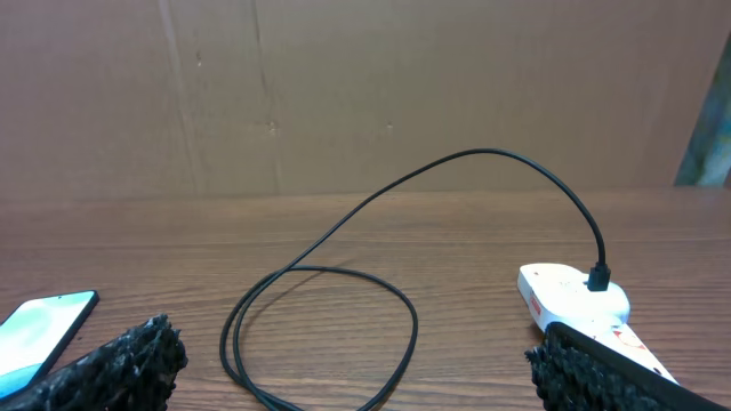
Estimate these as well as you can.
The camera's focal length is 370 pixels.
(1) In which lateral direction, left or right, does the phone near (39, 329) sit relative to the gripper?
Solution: Looks like left.
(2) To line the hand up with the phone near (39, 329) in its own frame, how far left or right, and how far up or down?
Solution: It's 31.5 cm left and 18.8 cm down in the gripper's frame.
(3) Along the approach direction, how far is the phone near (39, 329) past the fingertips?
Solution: It's 20.0 cm.
